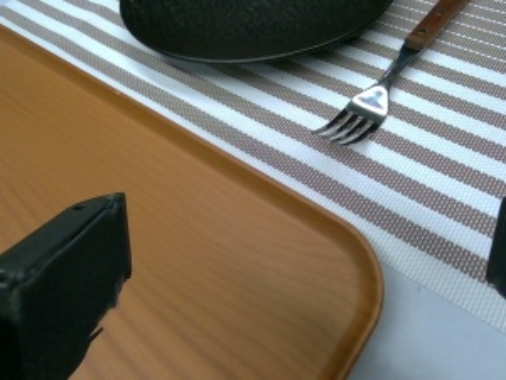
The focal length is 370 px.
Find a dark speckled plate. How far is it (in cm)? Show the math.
Position in the image: (230, 19)
Opposite edges: (123, 18), (375, 18)
Size in the image = 375 - 123 = 252 px
Actual size ~ 17.2 cm
Depth = focal length * actual size / size in the image = 370 * 17.2 / 252 = 25.3 cm
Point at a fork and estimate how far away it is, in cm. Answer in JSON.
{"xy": [355, 124], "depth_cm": 21.0}
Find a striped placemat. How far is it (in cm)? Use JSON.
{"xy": [486, 137], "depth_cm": 19.7}
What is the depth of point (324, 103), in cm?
22.2
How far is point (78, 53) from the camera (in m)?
0.275
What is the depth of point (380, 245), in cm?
16.8
